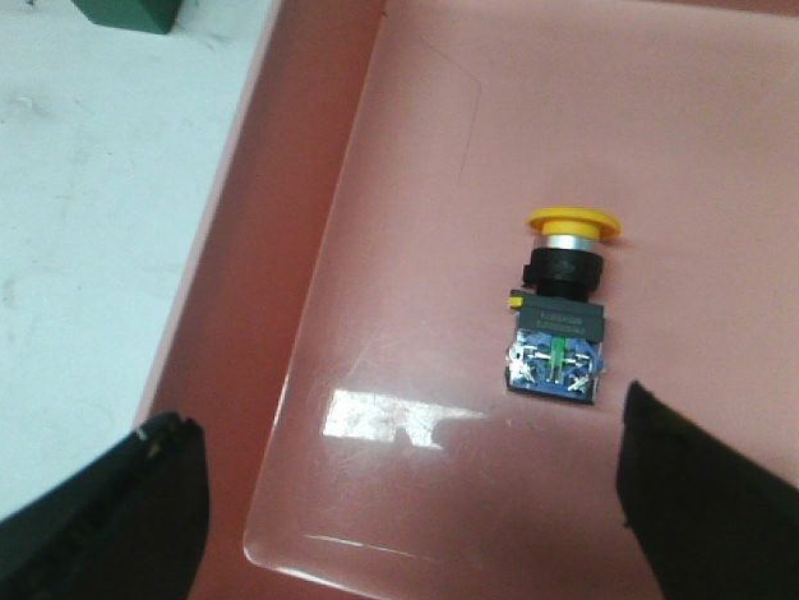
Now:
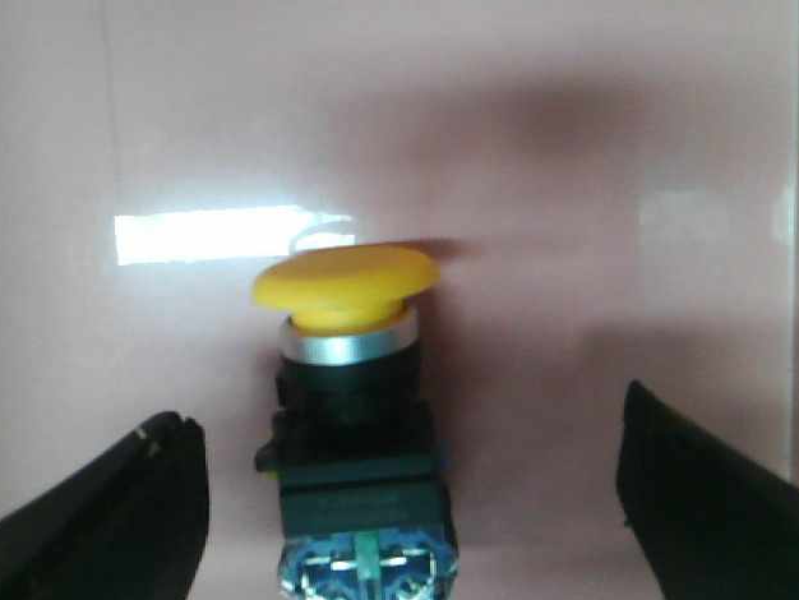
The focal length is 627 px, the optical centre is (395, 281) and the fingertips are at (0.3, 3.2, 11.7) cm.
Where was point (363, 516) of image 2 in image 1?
[561, 327]
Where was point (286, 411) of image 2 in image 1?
[526, 283]
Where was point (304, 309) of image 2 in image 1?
[552, 217]
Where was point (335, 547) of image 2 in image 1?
[542, 342]
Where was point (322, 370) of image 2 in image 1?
[553, 250]
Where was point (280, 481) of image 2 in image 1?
[522, 303]
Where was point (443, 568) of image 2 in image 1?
[596, 369]
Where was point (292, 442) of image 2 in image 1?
[527, 289]
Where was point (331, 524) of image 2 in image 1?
[543, 326]
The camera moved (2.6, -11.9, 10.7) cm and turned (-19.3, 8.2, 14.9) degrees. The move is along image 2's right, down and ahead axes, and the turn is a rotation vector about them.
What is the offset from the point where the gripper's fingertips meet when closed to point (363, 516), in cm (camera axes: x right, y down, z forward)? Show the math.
Match in image 1: (561, 327)
Lens distortion: small
Without the rotation = (561, 327) rotated by (19.3, -8.2, -14.9) degrees = (451, 81)
Shift in y = 81 - 516 = -435 px
Pixels from centre = 81 - 281 = -200 px
Depth = (focal length × move down - pixels from centre × move ahead) / shift = (627 × (-11.9) - (-200) × 10.7) / (-435) = (-7461.3 - (-2140)) / (-435) = -5321.3 / (-435) = 12.2 cm
Right of the camera = (x - centre x) × depth / focal length = (363 - 395) × 12.2 / 627 = -0.6 cm
Down from the camera = (y - centre y) × depth / focal length = (516 - 281) × 12.2 / 627 = 4.6 cm
Offset = (right, down, depth) - fingertips = (-0.6, 4.6, 12.2) - (0.3, 3.2, 11.7) = (-0.9, 1.4, 0.5) cm
Is that point where the fingertips would close? maybe
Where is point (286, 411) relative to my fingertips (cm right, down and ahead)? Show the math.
Match in image 1: (526, 283)
Lens distortion: small
Without the rotation = (526, 283) rotated by (19.3, -8.2, -14.9) degrees = (408, 43)
Shift in y = 43 - 411 = -368 px
Pixels from centre = 43 - 281 = -238 px
Depth = (focal length × move down - pixels from centre × move ahead) / shift = (627 × (-11.9) - (-238) × 10.7) / (-368) = (-7461.3 - (-2546.6)) / (-368) = -4914.7 / (-368) = 13.4 cm
Right of the camera = (x - centre x) × depth / focal length = (286 - 395) × 13.4 / 627 = -2.3 cm
Down from the camera = (y - centre y) × depth / focal length = (411 - 281) × 13.4 / 627 = 2.8 cm
Offset = (right, down, depth) - fingertips = (-2.3, 2.8, 13.4) - (0.3, 3.2, 11.7) = (-2.6, -0.4, 1.7) cm
Is that point where the fingertips would close? no
